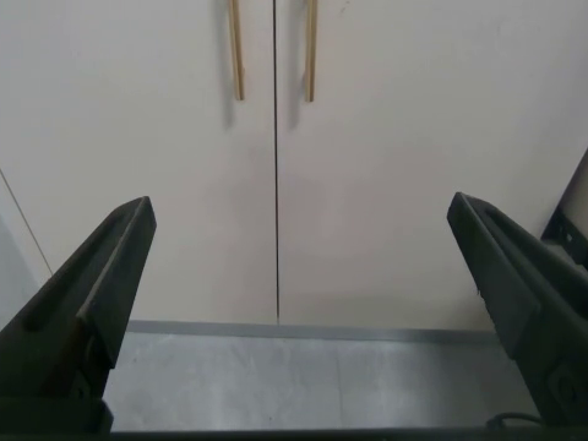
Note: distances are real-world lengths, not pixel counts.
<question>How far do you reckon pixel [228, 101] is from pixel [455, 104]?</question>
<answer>275 millimetres</answer>
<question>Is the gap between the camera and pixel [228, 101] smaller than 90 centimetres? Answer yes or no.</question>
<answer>Yes</answer>
